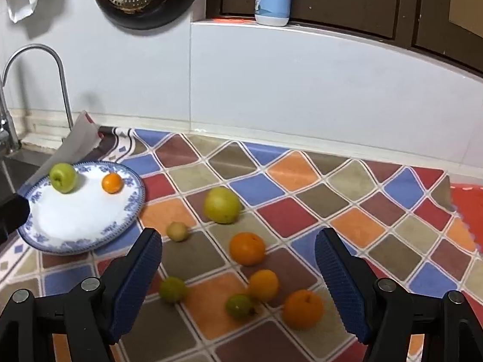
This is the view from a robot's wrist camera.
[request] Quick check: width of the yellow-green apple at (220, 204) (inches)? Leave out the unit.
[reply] 2.0
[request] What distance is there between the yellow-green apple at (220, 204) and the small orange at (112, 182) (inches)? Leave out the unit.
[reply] 7.0
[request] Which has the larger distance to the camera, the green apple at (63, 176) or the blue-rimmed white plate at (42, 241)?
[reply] green apple
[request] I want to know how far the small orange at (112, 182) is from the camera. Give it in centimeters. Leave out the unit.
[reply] 37.7
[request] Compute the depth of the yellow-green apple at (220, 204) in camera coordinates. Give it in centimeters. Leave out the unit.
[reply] 33.5
